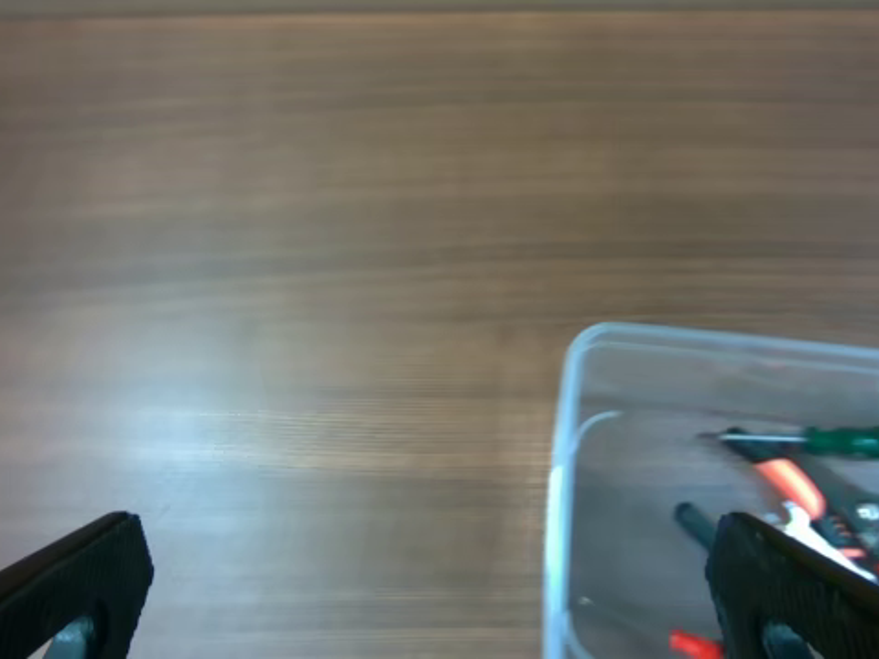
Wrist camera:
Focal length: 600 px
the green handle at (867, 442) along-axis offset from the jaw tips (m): 0.21
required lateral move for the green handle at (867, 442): right
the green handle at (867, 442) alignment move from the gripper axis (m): right by 0.25, down by 0.14
